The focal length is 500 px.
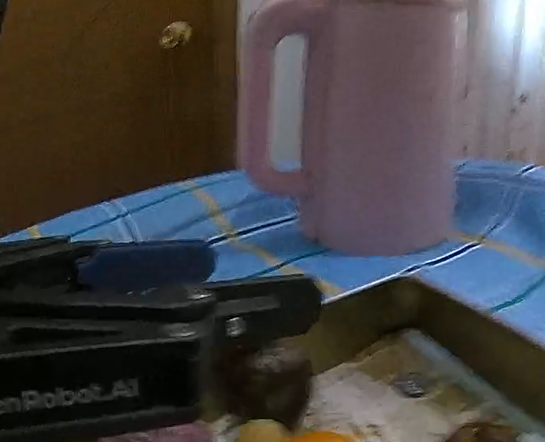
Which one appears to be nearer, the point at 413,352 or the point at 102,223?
the point at 413,352

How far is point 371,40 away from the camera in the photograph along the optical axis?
350mm

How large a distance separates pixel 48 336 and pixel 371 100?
0.315 m

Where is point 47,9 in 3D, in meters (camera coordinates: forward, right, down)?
(0.887, -0.484, -0.449)

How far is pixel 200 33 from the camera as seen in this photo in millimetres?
1024

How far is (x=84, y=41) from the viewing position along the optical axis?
0.947 meters

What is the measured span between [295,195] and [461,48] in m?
0.181

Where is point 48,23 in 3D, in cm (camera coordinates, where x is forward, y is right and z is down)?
(89.7, -48.1, -42.1)

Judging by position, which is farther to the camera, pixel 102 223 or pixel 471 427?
pixel 102 223

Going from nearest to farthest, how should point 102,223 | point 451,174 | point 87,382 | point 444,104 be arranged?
1. point 87,382
2. point 444,104
3. point 451,174
4. point 102,223

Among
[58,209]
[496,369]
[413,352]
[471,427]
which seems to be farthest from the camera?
[58,209]

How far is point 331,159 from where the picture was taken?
39.0 centimetres

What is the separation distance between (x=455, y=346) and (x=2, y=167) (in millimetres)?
988

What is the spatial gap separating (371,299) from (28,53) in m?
0.949

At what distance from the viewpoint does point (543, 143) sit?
99.3cm

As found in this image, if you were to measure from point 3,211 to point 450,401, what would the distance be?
1014 millimetres

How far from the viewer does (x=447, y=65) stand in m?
0.357

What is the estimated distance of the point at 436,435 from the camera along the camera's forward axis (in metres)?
0.201

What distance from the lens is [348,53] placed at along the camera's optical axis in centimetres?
35.9

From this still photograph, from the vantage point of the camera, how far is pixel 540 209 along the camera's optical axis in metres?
0.384

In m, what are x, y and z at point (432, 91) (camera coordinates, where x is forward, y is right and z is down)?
(0.359, 0.115, -0.102)

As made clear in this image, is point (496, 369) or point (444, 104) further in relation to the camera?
point (444, 104)

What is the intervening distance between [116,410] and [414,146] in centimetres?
32.7
